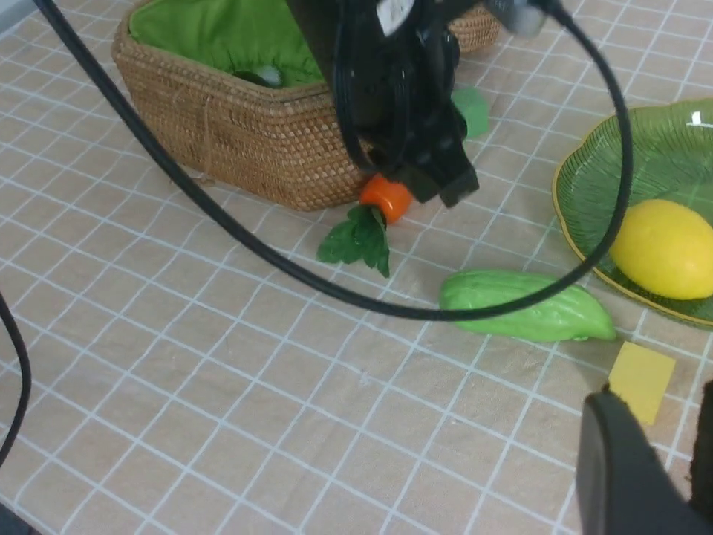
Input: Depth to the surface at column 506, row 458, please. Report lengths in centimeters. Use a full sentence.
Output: Looking through the camera, the surface at column 506, row 458 is about 44.9 cm away.
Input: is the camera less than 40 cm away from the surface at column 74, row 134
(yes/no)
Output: no
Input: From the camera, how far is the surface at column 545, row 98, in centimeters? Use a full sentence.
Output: The camera sees the surface at column 545, row 98 at a depth of 69.2 cm.
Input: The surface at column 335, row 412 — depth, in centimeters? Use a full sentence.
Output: Looking through the camera, the surface at column 335, row 412 is about 49.2 cm away.
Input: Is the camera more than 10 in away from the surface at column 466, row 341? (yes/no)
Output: yes
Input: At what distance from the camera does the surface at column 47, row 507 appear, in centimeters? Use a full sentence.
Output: The estimated depth of the surface at column 47, row 507 from the camera is 48.1 cm.
